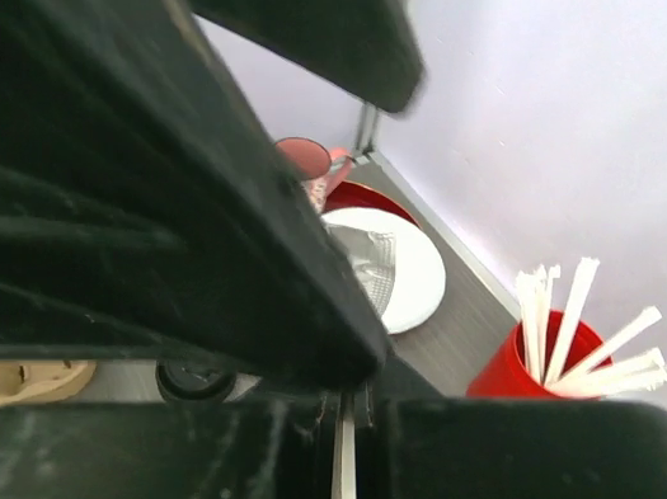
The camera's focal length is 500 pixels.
(1) How far from the surface at (x=606, y=136) is the surface at (x=103, y=370)? Measure in mm.
Solution: 625 mm
(2) At which pixel can you see the red straw holder, and how far away, in mm? If it isn't there, say n/a.
Solution: (x=548, y=368), 539 mm
